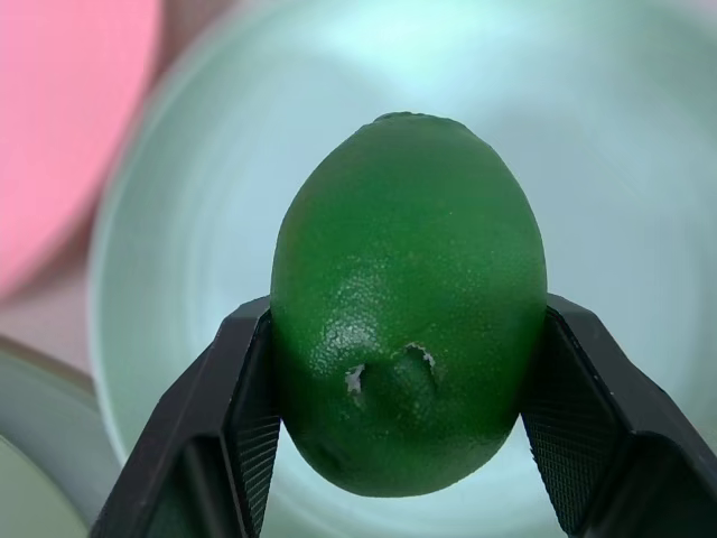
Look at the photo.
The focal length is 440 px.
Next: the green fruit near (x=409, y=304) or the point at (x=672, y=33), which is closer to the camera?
green fruit near (x=409, y=304)
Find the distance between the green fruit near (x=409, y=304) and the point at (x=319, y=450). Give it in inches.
1.2
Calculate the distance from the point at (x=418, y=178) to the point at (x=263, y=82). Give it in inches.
3.5
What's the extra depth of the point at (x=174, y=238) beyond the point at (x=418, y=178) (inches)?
2.8
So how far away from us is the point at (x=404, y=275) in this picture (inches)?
2.7
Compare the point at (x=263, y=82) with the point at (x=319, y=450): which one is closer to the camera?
point at (x=319, y=450)
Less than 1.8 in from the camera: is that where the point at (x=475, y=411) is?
No.
